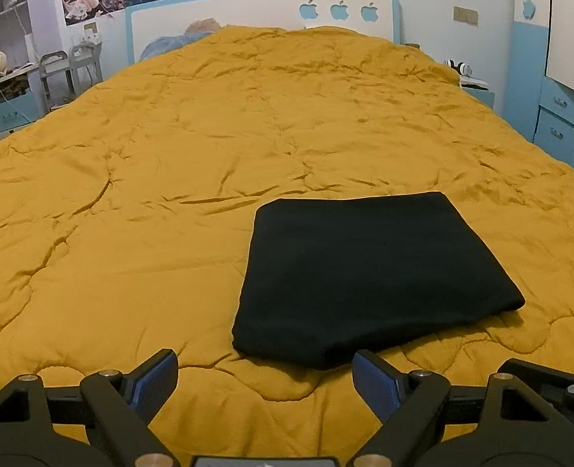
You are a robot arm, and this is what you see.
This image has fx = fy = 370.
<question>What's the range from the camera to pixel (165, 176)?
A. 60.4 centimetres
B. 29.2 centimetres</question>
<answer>A.</answer>
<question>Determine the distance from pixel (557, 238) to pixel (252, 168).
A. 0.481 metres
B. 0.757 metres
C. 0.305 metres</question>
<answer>A.</answer>
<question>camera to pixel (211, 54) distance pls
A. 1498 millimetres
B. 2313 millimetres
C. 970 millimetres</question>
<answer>A.</answer>
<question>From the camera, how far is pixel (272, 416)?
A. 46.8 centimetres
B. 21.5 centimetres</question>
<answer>B.</answer>
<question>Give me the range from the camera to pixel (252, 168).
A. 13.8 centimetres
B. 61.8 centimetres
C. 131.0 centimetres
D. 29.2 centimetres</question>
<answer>B.</answer>
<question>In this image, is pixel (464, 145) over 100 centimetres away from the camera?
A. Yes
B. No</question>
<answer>B.</answer>
